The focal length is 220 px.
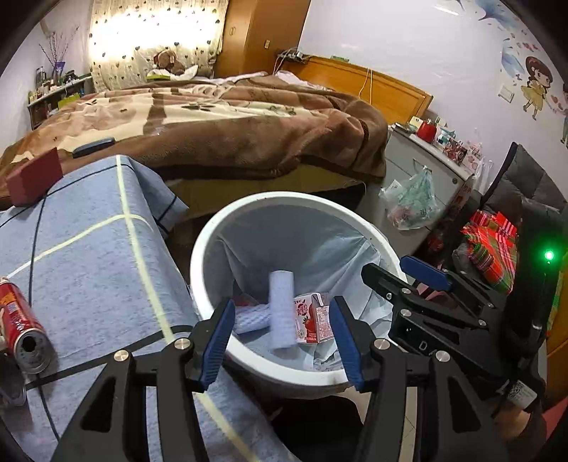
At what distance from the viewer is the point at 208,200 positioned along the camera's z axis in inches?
22.97

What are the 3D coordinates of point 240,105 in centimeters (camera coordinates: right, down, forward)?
(-18.0, -62.1, 81.8)

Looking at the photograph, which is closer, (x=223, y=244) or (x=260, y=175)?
(x=223, y=244)

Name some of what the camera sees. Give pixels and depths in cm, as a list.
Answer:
- brown patterned blanket (219, 132): 52.1 cm

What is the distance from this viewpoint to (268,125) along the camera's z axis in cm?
61.0

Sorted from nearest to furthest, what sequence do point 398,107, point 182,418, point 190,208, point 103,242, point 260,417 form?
point 182,418
point 260,417
point 103,242
point 190,208
point 398,107

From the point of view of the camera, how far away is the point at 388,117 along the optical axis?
1.012 meters

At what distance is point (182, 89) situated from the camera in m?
0.947

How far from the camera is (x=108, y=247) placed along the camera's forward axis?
178 mm

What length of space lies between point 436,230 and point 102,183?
1.122 meters

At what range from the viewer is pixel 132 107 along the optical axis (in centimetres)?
60.8

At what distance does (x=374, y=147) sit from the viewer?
2.603 ft

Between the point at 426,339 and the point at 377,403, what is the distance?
0.202ft

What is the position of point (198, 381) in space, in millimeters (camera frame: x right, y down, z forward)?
(-28, 47, 61)

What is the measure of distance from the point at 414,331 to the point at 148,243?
245 mm

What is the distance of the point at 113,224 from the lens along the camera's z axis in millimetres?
199

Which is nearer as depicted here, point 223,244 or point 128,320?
point 128,320

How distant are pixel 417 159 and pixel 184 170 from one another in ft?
2.782
